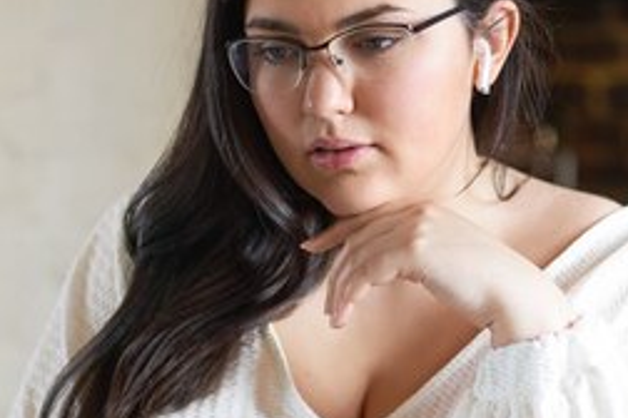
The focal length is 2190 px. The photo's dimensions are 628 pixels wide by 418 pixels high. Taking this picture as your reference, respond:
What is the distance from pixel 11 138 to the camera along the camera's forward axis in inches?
161

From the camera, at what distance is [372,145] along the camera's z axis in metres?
1.82

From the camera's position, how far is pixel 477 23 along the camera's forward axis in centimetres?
190

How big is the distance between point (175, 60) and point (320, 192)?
2161mm

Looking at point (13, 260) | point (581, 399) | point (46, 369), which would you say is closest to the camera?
point (581, 399)

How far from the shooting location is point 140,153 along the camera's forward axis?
4.03m

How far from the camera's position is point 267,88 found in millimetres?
1839

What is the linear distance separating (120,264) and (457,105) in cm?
38

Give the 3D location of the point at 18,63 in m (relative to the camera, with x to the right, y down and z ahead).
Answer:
(-0.55, -0.27, 4.10)

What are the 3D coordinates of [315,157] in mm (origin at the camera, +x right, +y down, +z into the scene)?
(1, -43, 1830)

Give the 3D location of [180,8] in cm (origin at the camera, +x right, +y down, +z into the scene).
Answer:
(-24, -36, 400)

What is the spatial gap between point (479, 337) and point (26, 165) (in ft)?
7.50

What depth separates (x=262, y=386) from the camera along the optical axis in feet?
6.40

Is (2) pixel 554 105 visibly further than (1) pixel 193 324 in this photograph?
Yes

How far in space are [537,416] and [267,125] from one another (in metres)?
0.37

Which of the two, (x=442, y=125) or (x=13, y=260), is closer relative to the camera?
(x=442, y=125)

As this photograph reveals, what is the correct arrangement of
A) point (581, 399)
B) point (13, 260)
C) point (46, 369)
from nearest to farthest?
1. point (581, 399)
2. point (46, 369)
3. point (13, 260)

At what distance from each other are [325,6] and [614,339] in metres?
0.36

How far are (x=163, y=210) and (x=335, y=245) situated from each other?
0.82 ft

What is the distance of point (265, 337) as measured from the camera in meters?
1.98

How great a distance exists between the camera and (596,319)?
1.79 meters

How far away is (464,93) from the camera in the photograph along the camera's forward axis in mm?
1904
